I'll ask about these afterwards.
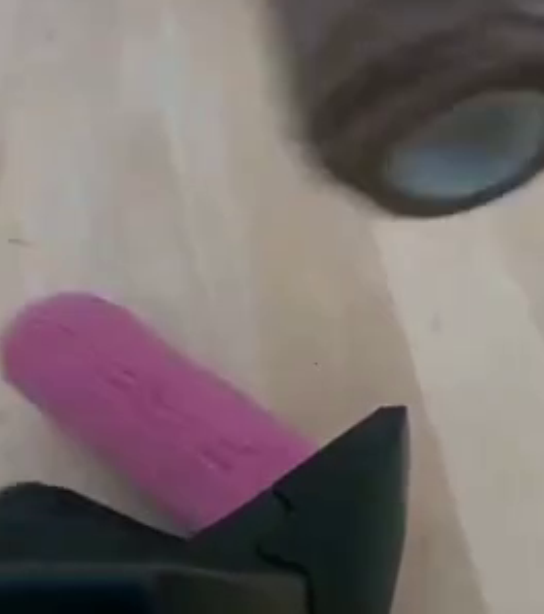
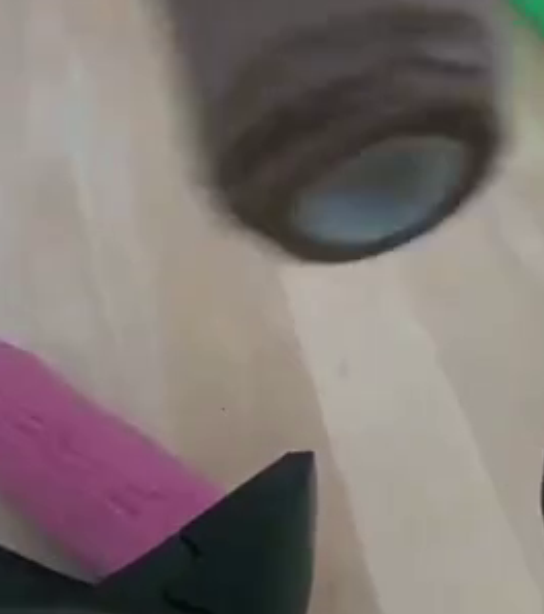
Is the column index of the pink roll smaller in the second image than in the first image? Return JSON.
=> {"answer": "yes"}
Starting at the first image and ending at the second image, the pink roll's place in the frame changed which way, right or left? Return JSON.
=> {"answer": "left"}
